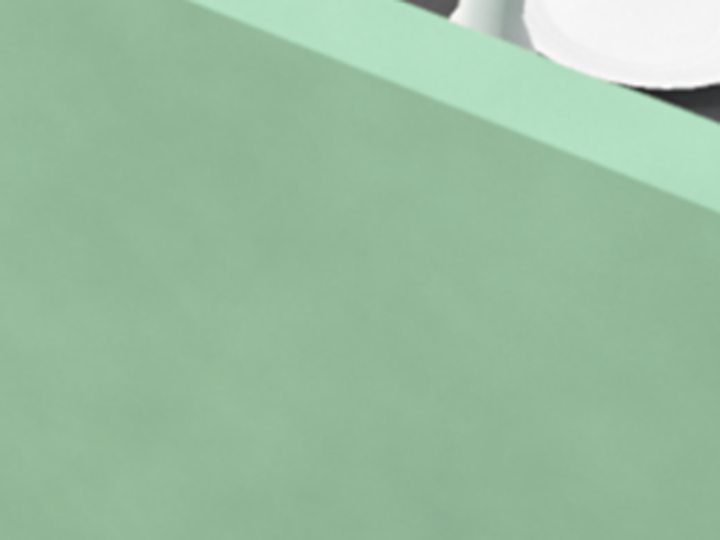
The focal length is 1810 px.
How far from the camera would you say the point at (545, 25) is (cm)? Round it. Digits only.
124
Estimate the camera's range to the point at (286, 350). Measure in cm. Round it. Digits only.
37
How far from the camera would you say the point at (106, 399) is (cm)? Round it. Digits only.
42
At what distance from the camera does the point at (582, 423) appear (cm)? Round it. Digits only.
34
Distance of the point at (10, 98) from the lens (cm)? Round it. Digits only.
36
